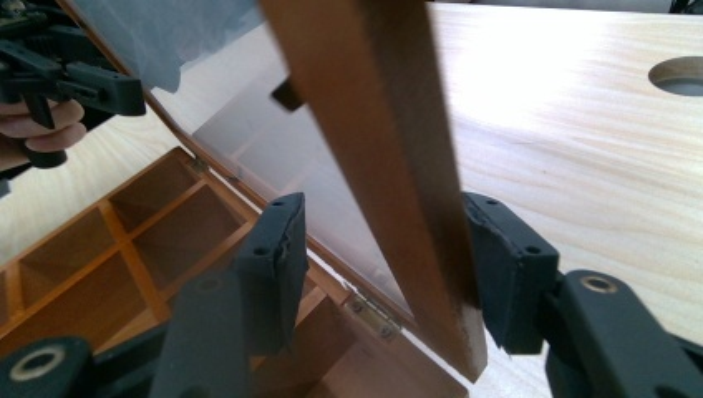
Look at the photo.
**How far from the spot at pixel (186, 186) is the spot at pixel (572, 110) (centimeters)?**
The distance is about 28.9 cm.

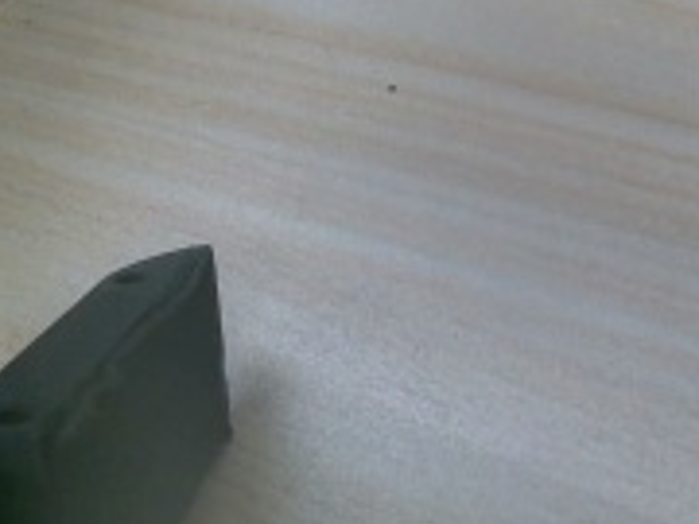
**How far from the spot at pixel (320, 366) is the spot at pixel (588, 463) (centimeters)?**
The distance is about 3.6 cm.

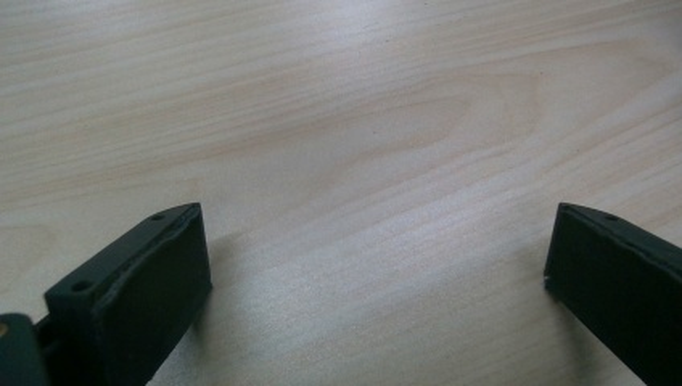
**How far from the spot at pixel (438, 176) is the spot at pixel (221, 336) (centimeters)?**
The distance is about 8.1 cm.

